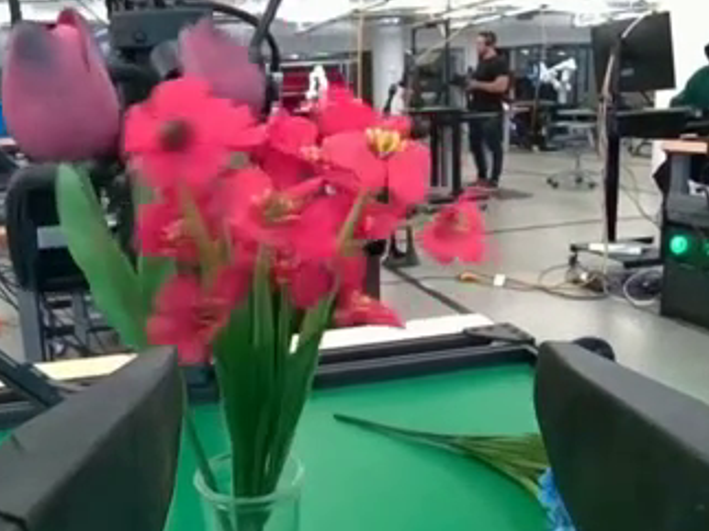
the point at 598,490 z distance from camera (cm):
9
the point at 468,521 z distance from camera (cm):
51
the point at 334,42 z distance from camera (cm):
544
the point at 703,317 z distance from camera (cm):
376
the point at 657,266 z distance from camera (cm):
437
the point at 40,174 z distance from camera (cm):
30
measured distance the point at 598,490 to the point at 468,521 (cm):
45
